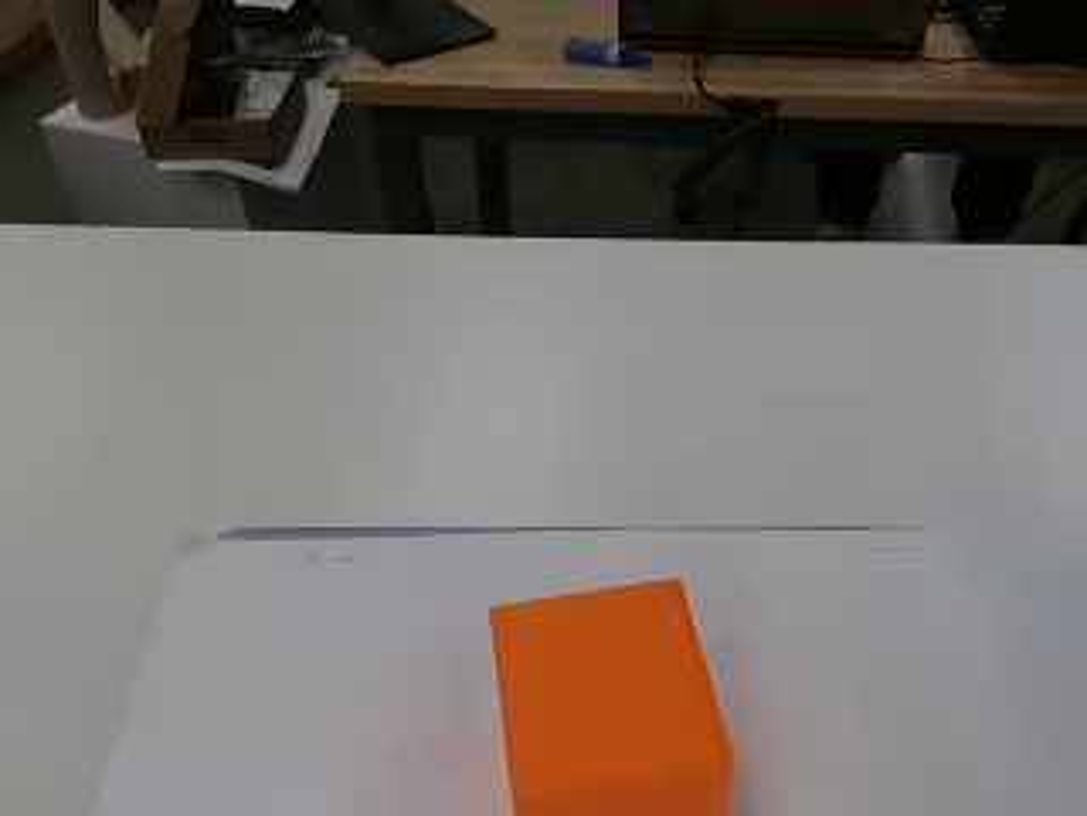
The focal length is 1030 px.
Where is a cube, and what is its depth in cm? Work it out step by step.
Pixel: (609, 698)
Endpoints: (504, 720), (713, 694)
Size in pixels = sqrt((713 - 504)**2 + (720 - 694)**2) = 211 px
Actual size ~ 4.9 cm
Distance from the camera = focal length * actual size / size in pixels = 1030 * 4.9 / 211 = 23.9 cm
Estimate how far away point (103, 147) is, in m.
1.637
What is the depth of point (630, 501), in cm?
57.1
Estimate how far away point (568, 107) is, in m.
1.225
